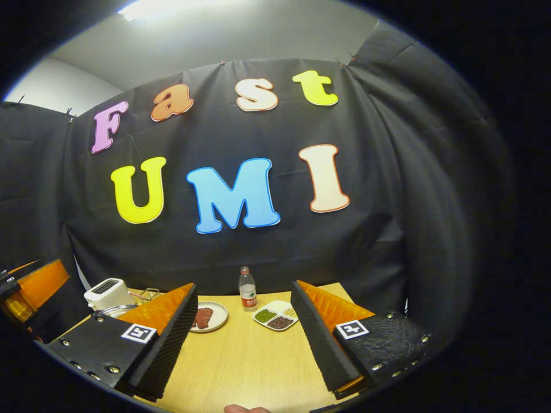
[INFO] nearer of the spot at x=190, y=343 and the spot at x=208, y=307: the spot at x=190, y=343
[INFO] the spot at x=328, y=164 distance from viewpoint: 28.3 inches
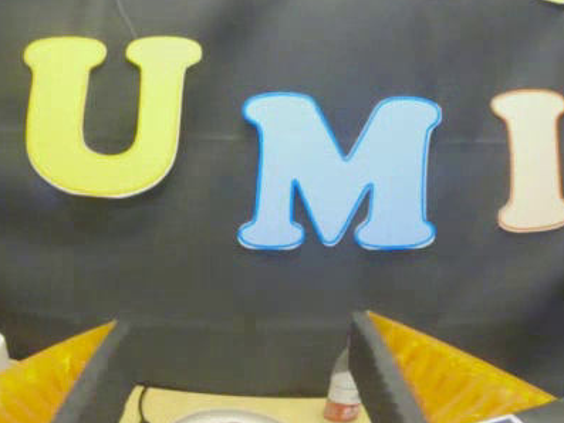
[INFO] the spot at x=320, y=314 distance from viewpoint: 31.7 inches
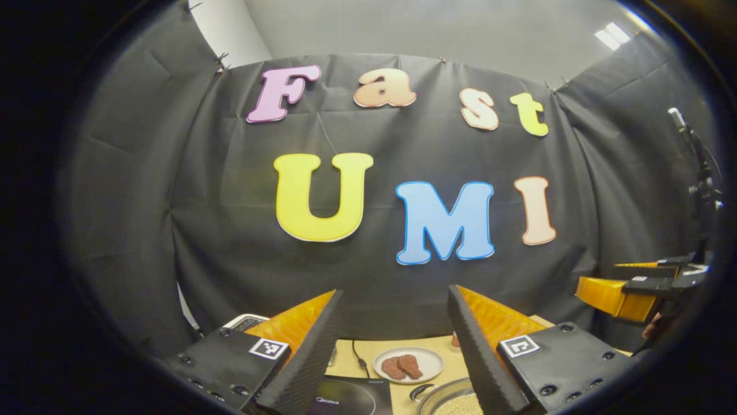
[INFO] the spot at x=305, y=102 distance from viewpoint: 33.6 inches
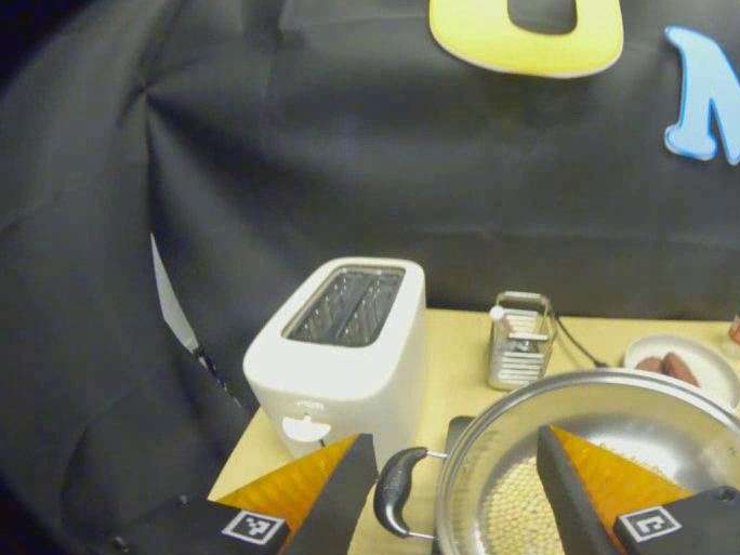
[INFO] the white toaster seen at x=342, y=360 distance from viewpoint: 10.2 inches
